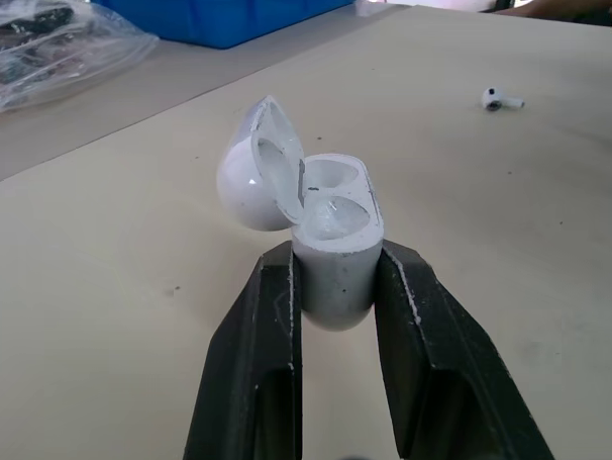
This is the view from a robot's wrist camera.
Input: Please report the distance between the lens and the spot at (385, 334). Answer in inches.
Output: about 3.2 in
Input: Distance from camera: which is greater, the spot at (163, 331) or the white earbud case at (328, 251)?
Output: the spot at (163, 331)
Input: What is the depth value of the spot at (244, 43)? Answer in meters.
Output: about 0.436 m
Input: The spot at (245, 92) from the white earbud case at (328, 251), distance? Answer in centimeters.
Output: about 27.2 cm
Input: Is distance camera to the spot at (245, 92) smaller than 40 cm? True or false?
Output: true
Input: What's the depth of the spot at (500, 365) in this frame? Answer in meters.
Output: about 0.062 m
